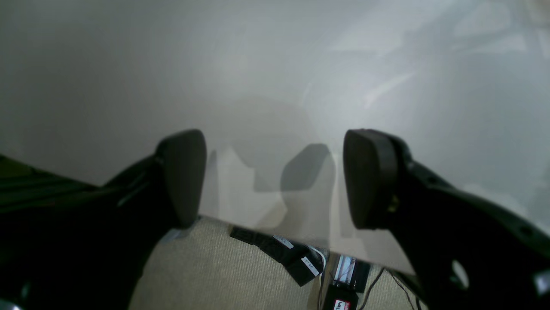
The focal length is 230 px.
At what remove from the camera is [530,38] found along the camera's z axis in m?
0.137

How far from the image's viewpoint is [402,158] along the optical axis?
0.069 metres

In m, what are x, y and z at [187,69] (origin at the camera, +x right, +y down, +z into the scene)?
(-0.053, -0.050, 0.134)

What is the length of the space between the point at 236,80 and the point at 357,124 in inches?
2.94

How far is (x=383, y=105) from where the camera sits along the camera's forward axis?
0.136m

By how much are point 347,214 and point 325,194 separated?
17 mm

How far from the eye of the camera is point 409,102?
136 mm

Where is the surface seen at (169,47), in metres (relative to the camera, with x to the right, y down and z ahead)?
(-0.063, -0.063, 0.134)

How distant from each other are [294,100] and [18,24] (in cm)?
16.9

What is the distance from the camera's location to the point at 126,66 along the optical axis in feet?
0.439

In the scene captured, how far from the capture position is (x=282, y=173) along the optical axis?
135 millimetres

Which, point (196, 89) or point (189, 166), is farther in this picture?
point (196, 89)

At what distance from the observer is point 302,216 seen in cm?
13.5

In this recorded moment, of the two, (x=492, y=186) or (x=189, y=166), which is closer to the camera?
(x=189, y=166)

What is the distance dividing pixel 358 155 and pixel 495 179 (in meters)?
0.115

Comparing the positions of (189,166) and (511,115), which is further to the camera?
(511,115)

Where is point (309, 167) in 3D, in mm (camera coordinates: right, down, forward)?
(17, 6, 135)

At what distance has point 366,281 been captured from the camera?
79.6 centimetres

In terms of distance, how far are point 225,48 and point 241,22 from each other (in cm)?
1.7

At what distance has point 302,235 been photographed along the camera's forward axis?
13.5 cm

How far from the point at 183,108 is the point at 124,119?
35 mm
